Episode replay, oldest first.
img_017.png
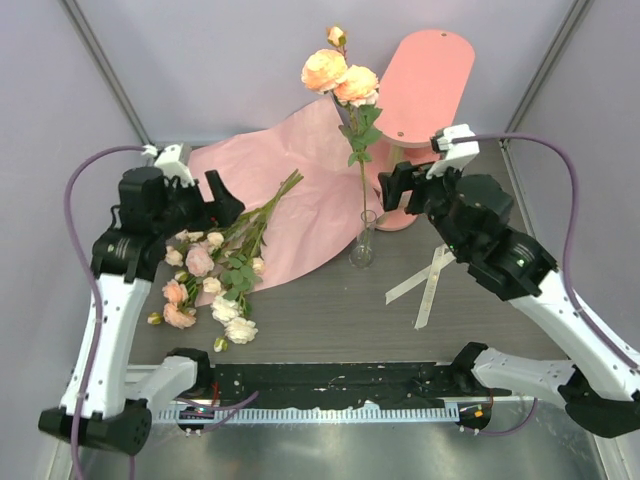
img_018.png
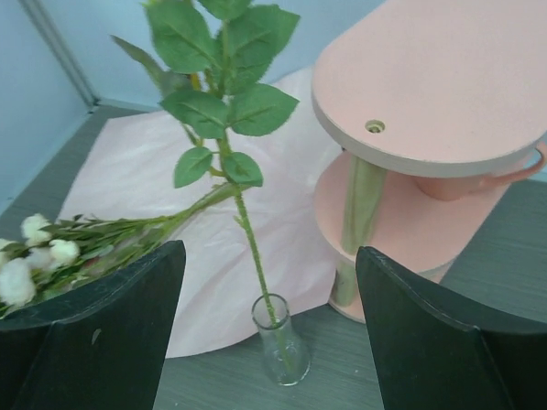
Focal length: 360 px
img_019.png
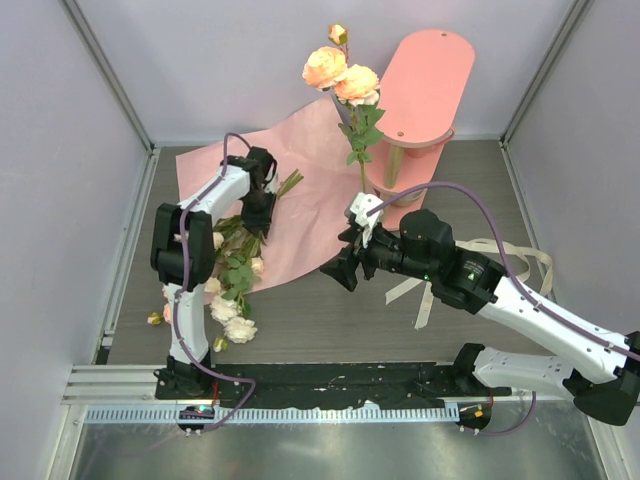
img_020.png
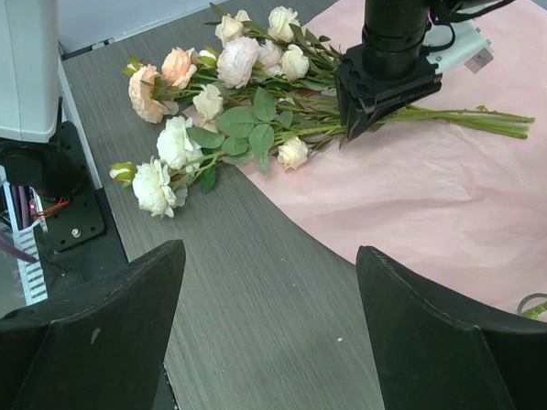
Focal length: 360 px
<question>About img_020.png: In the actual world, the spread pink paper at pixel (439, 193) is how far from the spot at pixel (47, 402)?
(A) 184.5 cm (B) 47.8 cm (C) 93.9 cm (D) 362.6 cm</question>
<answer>B</answer>
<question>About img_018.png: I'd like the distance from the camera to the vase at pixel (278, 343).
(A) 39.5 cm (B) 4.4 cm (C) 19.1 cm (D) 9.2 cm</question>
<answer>A</answer>
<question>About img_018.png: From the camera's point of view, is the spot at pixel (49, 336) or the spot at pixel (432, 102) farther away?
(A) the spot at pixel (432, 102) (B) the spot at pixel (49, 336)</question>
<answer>A</answer>
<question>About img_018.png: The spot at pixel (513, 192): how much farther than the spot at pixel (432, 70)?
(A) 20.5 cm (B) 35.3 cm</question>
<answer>B</answer>
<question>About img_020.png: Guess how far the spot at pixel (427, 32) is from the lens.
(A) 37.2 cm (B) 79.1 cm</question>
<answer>A</answer>
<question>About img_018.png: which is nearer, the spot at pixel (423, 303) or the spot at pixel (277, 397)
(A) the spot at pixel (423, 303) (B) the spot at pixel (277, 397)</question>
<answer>A</answer>
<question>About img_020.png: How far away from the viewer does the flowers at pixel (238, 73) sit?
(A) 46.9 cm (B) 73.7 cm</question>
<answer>A</answer>
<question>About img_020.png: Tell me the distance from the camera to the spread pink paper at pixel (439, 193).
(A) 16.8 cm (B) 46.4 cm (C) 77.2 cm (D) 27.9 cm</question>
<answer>B</answer>
